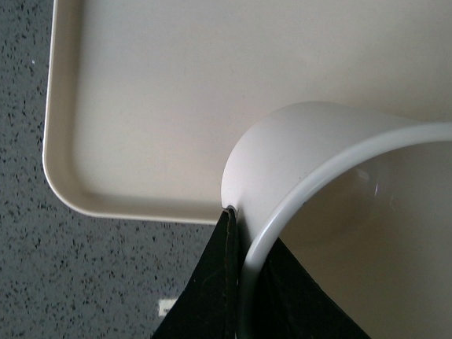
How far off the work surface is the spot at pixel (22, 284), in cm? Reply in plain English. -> Its height is 0.0 centimeters.
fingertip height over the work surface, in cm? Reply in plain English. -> I'd estimate 9.8 centimeters.
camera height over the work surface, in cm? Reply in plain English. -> It's 19.5 centimeters up.
